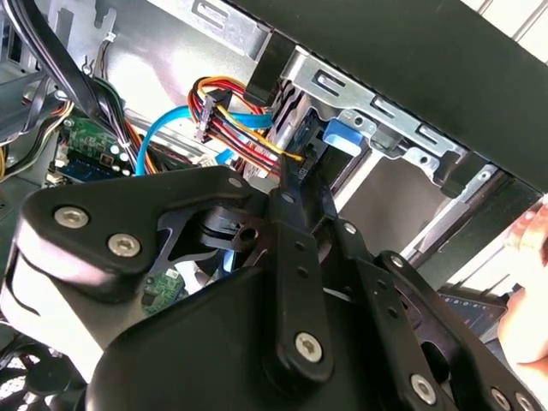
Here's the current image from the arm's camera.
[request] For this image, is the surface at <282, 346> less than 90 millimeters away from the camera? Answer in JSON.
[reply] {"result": true}
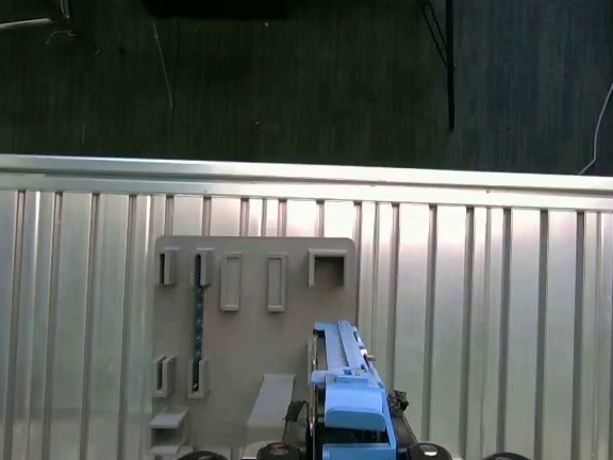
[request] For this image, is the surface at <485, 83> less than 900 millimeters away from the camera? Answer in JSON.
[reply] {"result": false}
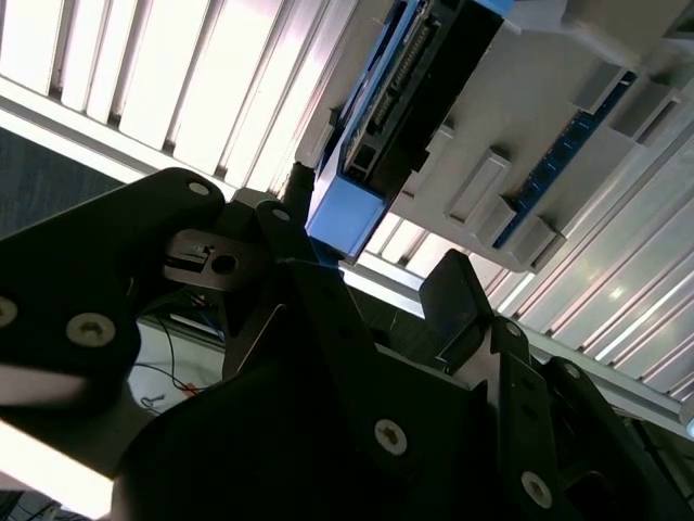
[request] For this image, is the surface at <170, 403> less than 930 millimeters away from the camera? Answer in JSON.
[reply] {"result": false}
